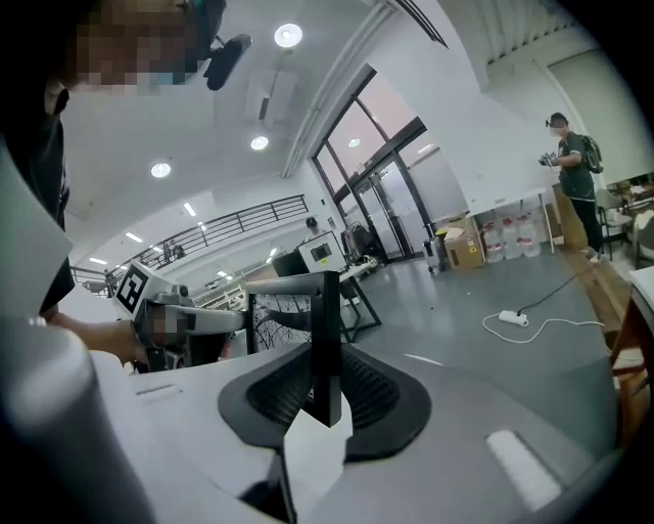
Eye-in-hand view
Quick one: depth of point <417, 134>? Give it in m.
2.2
What is the depth value of point <358, 138>? Give it in m.
3.3
From this vantage point, how far off is point <310, 250>? Give it in m.
1.6
Would you say point <390, 151> is behind point <355, 234>, depth-wise, from the camera's view? Reply YES or NO.
NO
Which is farther out, point <367, 312> or point <239, 144>?
point <239, 144>
Please determine how far apart point <358, 138> and point <417, 134> are. Give it in m.
1.6
What's the distance between point <355, 234> and point <367, 312>? Give it in m.
2.5
